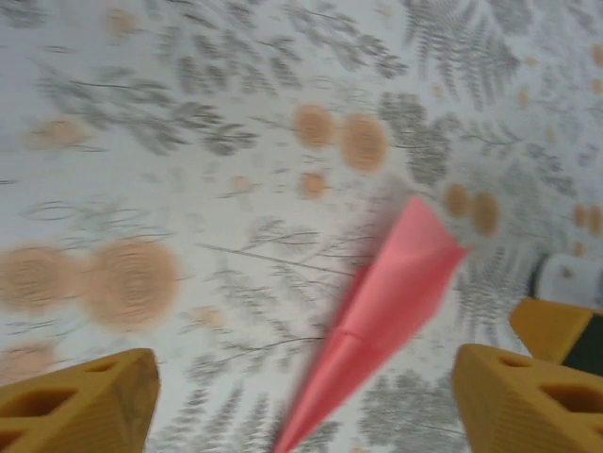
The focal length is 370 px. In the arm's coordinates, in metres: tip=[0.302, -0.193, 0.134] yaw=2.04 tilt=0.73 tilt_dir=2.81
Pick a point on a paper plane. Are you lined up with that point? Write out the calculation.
Paper plane: at (386, 311)
Going straight down, the gripper lands at: (180, 302)
Offset right in the picture ≈ 0.133 m
Offset up in the picture ≈ -0.018 m
Picture right, in the arm's axes = (cos(yaw), sin(yaw)) = (cos(2.04), sin(2.04)) = (-0.452, 0.892)
Picture up, in the arm's axes = (-sin(yaw), cos(yaw)) = (-0.892, -0.452)
Move = offset right * picture right + offset up * picture up = 0.133 * (-0.452, 0.892) + (-0.018) * (-0.892, -0.452) = (-0.044, 0.127) m
New position = tip + move = (0.302, -0.193) + (-0.044, 0.127) = (0.258, -0.066) m
Distance to move = sqrt((-0.044)^2 + 0.127^2) = 0.134 m
Lined up (within 0.02 m)? 0.134 >= 0.02, so no
